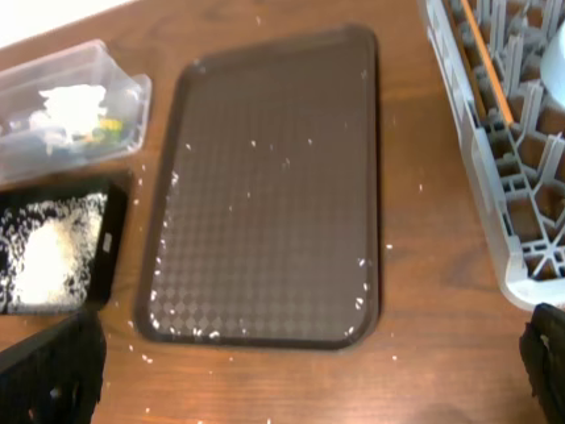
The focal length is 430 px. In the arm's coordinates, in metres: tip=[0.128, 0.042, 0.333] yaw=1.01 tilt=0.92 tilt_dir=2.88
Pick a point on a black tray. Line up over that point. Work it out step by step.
Black tray: pixel (260, 279)
Going straight down, the gripper lands at: (442, 375)
Gap right in the picture ≈ -0.186 m
Gap up in the picture ≈ 0.099 m
Picture right, in the arm's axes = (cos(yaw), sin(yaw)) = (cos(1.01), sin(1.01)) = (0.532, 0.847)
Picture up, in the arm's axes = (-sin(yaw), cos(yaw)) = (-0.847, 0.532)
Move = gap right × picture right + gap up × picture up = -0.186 × (0.532, 0.847) + 0.099 × (-0.847, 0.532) = (-0.183, -0.105) m
Target = tip + move = (0.128, 0.042) + (-0.183, -0.105) = (-0.055, -0.063) m
Distance to move = √((-0.183)² + (-0.105)²) = 0.211 m
Already lined up (within 0.02 m)? 0.211 ≥ 0.02, so no
